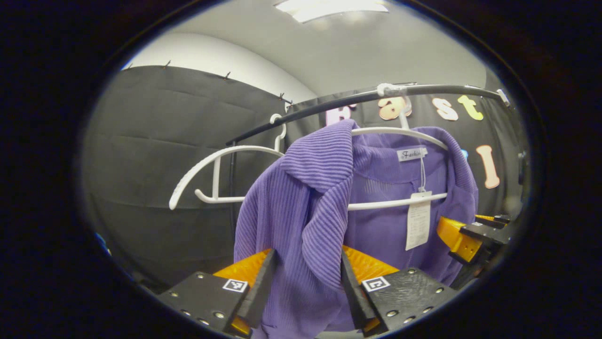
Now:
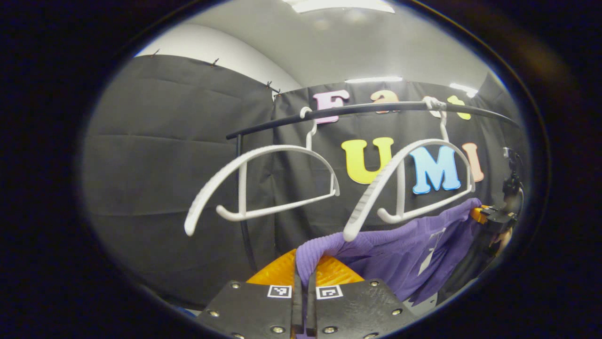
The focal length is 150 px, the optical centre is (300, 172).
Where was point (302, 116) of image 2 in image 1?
[271, 121]
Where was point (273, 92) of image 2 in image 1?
[286, 103]
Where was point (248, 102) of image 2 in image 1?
[260, 114]
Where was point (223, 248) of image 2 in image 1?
[226, 246]
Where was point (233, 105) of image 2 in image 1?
[246, 116]
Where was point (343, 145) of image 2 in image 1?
hidden
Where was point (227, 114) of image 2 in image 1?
[240, 124]
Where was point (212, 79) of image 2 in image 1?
[226, 92]
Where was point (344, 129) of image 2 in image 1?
hidden
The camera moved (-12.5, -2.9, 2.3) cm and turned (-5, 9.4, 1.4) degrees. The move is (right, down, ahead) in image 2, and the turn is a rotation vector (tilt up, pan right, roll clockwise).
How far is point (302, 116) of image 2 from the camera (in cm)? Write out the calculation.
Same point in image 1: (271, 121)
Lens distortion: too large to triangulate
Depth ≈ 27.0 cm
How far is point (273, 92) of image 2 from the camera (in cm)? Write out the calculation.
Same point in image 1: (286, 103)
Lens distortion: too large to triangulate
Depth ≈ 131.4 cm
